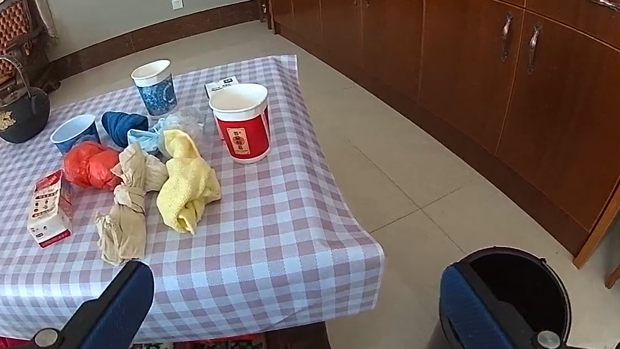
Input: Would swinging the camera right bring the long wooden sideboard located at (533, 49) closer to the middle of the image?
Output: Yes.
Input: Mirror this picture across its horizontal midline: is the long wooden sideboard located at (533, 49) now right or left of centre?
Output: Right.
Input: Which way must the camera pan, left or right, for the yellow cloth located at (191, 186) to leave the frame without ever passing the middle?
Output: Right.
